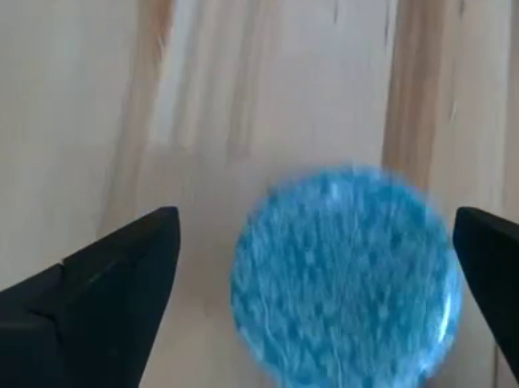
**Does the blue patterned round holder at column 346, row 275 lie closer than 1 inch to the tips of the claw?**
Yes

